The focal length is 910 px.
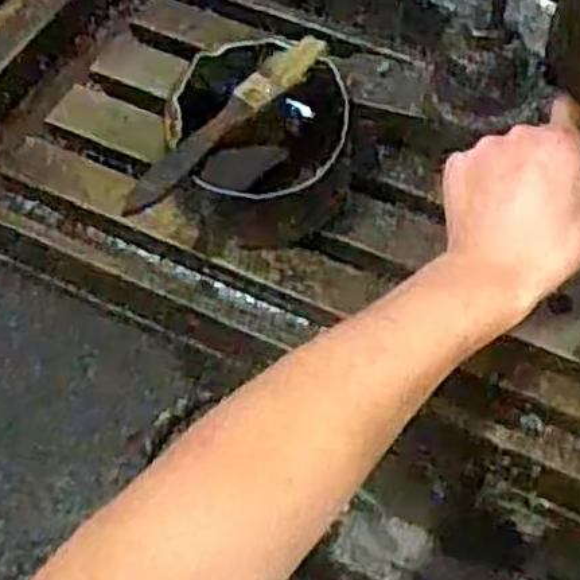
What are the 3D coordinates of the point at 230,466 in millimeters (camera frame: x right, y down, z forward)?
(-21, 61, 330)

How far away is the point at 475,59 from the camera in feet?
1.549

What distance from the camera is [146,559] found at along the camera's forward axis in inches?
11.55

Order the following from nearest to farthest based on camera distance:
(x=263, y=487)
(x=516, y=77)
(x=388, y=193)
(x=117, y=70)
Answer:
(x=263, y=487) < (x=516, y=77) < (x=388, y=193) < (x=117, y=70)

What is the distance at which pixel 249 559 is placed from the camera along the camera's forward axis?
1.052ft

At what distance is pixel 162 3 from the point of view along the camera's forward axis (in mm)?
624

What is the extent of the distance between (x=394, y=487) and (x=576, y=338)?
0.190 m

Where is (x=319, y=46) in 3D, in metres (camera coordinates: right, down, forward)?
(0.017, -0.141, 0.517)

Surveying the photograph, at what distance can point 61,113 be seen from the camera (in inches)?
22.90

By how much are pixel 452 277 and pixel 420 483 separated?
0.748 ft

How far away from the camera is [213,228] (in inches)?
20.44

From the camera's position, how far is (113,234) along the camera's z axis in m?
0.538

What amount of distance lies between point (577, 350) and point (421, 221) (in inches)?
4.92

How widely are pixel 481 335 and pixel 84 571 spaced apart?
0.204 metres

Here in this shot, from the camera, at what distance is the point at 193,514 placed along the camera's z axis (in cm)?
31.1

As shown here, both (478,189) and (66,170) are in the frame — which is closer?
(478,189)

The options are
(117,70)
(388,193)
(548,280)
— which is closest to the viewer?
(548,280)

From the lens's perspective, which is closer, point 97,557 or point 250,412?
point 97,557

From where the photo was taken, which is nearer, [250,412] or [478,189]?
[250,412]

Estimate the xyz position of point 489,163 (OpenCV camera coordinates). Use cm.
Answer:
(10.1, -6.4, 45.4)

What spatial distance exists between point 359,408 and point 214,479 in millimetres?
70

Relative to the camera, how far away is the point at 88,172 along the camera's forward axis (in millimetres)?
565

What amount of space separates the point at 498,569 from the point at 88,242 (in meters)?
0.326
